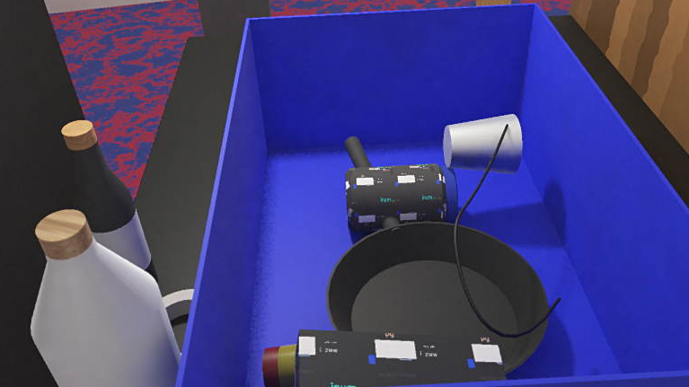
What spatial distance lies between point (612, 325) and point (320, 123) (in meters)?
0.505

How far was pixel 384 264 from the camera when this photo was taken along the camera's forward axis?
76.7 cm

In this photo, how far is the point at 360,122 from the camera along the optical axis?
965 millimetres

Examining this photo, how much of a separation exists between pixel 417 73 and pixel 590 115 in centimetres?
29.3

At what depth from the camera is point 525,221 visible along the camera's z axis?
0.836 metres

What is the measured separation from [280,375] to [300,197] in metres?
0.359

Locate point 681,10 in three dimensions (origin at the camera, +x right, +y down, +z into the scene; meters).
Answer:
(0.507, -0.276, 0.946)

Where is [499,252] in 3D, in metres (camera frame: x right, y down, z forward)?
(0.185, 0.070, 0.741)

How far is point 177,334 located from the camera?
0.709 meters

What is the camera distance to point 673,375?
0.392m

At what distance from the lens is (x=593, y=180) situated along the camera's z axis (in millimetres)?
694

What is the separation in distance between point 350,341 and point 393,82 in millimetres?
490

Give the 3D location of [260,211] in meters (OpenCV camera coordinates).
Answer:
(-0.116, 0.025, 0.865)

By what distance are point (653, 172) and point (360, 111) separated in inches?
18.79

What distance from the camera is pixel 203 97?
44.70 inches

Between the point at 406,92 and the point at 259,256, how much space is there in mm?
337

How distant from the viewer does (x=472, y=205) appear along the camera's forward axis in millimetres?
866

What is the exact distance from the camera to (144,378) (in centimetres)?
43.6
